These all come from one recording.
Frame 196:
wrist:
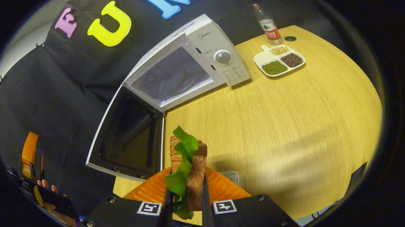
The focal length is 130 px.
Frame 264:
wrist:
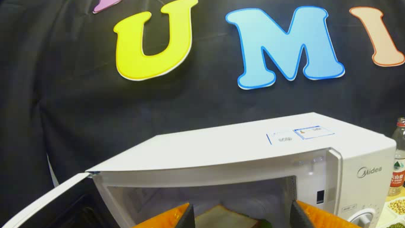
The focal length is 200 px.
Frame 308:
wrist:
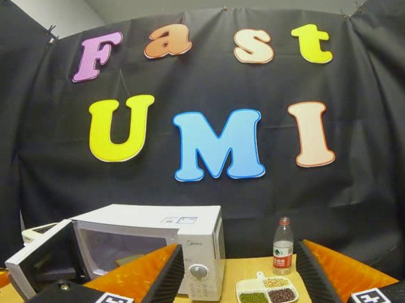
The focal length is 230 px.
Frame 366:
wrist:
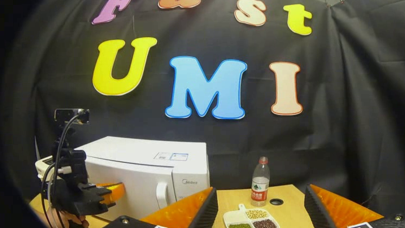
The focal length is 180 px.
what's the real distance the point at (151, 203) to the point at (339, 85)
99.2 centimeters

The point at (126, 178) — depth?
36.1 centimeters

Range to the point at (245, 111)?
72.3 centimeters

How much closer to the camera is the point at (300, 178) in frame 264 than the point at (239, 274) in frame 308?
41.4 centimeters

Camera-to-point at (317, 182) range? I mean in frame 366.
66.9 centimeters

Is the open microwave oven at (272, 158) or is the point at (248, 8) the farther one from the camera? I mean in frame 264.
The point at (248, 8)

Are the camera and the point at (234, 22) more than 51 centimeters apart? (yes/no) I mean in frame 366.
Yes

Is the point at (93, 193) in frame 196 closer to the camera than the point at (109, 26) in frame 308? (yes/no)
Yes

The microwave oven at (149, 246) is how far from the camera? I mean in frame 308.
56.6 centimeters

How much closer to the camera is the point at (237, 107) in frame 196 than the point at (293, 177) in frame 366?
32.3 centimeters

